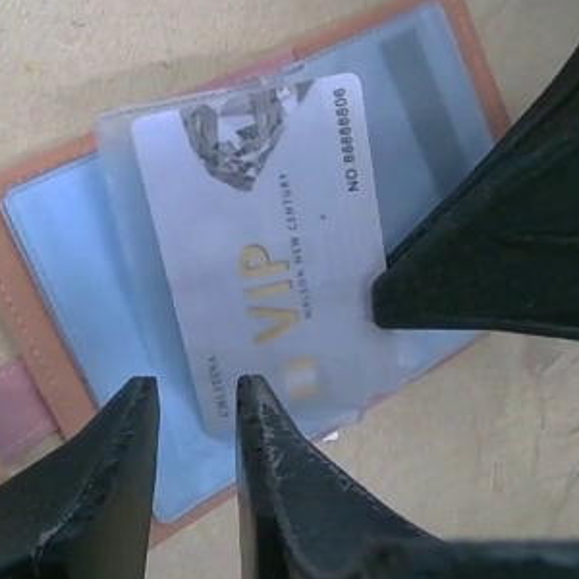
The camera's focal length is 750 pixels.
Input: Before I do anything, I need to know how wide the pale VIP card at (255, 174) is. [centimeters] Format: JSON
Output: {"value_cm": 5.5}
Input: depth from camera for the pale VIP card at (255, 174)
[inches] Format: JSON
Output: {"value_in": 7.1}
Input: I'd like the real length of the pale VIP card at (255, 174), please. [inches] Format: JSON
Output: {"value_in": 3.4}
